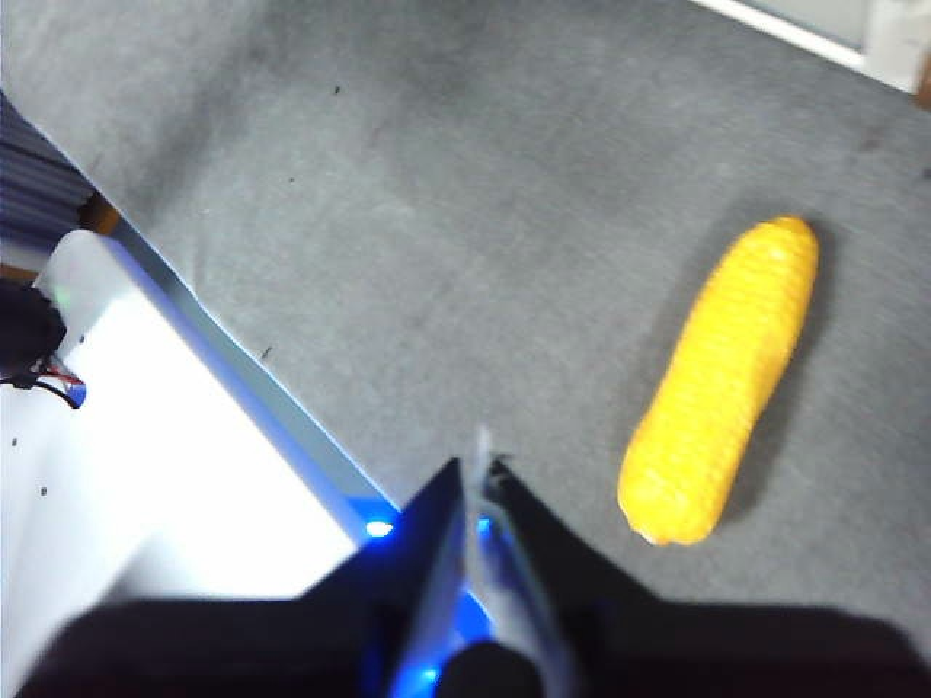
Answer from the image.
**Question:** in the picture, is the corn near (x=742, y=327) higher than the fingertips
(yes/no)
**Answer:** yes

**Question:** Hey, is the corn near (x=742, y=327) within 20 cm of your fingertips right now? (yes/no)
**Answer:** yes

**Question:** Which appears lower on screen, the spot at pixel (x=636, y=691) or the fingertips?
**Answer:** the spot at pixel (x=636, y=691)

